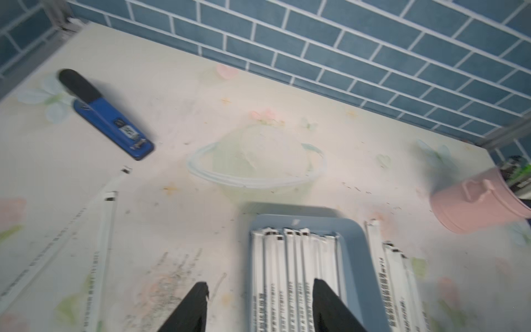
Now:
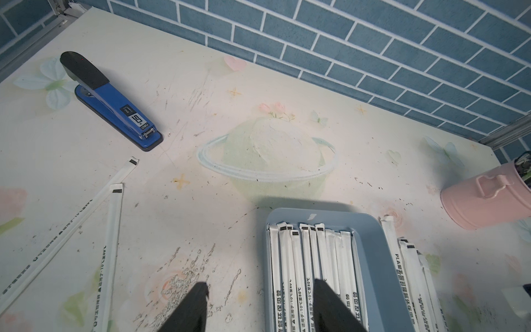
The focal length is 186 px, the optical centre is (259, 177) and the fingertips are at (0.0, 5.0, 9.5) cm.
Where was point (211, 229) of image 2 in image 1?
[198, 234]
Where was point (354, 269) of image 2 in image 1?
[337, 273]
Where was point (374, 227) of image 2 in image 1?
[357, 232]
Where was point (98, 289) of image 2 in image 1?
[88, 292]
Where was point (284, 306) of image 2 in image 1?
[266, 309]
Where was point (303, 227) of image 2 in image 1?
[288, 231]
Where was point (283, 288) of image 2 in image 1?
[266, 291]
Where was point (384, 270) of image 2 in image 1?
[365, 274]
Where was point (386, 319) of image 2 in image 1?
[366, 320]
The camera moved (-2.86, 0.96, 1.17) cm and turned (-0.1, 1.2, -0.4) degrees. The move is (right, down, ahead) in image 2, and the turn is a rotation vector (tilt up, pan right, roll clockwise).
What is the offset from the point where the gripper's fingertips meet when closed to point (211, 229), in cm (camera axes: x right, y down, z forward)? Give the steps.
In image 1: (198, 234)
Lens distortion: small
Without the rotation = (198, 234) rotated by (0.1, -1.2, 0.4) degrees = (193, 234)
Parallax in x = 193 − 211 = -18 px
Pixels from centre = 193 − 259 = -66 px
Depth = (focal length × move right − pixels from centre × move ahead) ÷ parallax = (186 × (-2.86) − (-66) × 1.17) ÷ (-18) = (-531.96 − (-77.22)) ÷ (-18) = -454.74 ÷ (-18) = 25.3 cm
Right of the camera ≈ -6.6 cm
Down from the camera ≈ 6.6 cm
Offset = (right, down, depth) − fingertips = (-6.6, 6.6, 25.3) − (0.0, 5.0, 9.5) = (-6.6, 1.6, 15.8) cm
Between the fingers? no
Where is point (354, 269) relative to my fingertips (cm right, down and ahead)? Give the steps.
In image 1: (337, 273)
Lens distortion: small
Without the rotation = (337, 273) rotated by (0.1, -1.2, 0.4) degrees = (332, 272)
Parallax in x = 332 − 354 = -22 px
Pixels from centre = 332 − 259 = 73 px
Depth = (focal length × move right − pixels from centre × move ahead) ÷ parallax = (186 × (-2.86) − 73 × 1.17) ÷ (-22) = (-531.96 − 85.41) ÷ (-22) = -617.37 ÷ (-22) = 28.1 cm
Right of the camera ≈ 14.4 cm
Down from the camera ≈ 13.0 cm
Offset = (right, down, depth) − fingertips = (14.4, 13.0, 28.1) − (0.0, 5.0, 9.5) = (14.4, 8.0, 18.6) cm
Between the fingers? no
